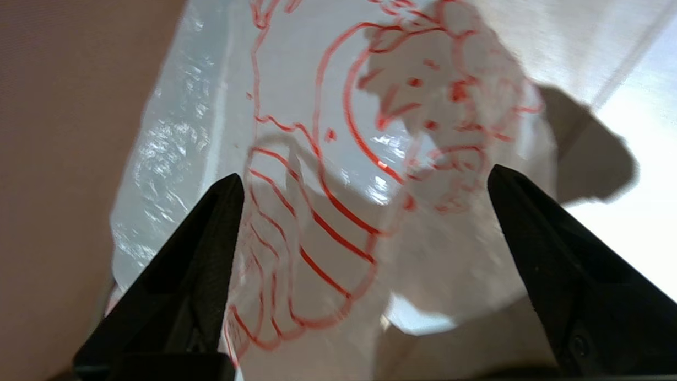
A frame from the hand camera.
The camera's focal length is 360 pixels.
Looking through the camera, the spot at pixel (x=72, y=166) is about 29.2 centimetres away.
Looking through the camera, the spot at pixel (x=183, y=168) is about 28.2 centimetres away.
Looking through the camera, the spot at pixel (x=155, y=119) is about 28.2 centimetres away.
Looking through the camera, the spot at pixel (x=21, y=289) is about 30.5 centimetres away.
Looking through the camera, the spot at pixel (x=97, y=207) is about 33.1 centimetres away.
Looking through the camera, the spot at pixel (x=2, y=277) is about 28.6 centimetres away.
